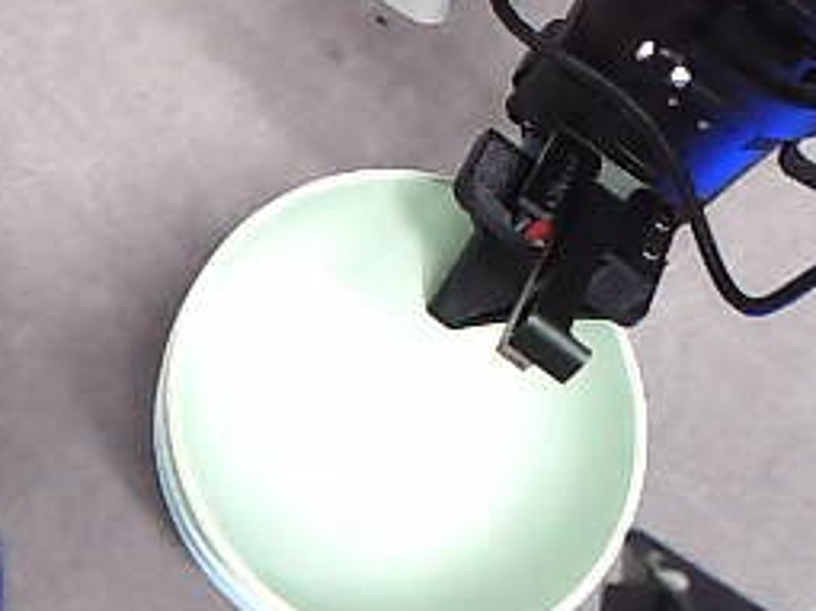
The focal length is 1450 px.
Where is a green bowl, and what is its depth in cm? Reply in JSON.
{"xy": [395, 497], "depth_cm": 45.0}
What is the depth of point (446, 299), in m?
0.460
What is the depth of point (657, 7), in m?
0.343
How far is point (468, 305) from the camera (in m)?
0.454
